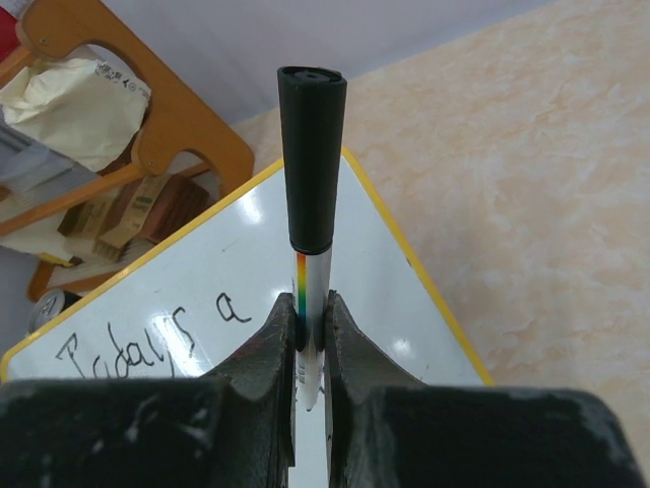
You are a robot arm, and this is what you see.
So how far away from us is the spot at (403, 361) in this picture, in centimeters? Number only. 26.3
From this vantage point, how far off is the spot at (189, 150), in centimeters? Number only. 50.1
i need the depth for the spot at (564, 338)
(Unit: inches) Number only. 12.2
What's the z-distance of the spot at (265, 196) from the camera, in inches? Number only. 10.3
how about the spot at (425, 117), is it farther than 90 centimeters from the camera Nope
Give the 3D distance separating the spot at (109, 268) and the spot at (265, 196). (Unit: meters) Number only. 0.525
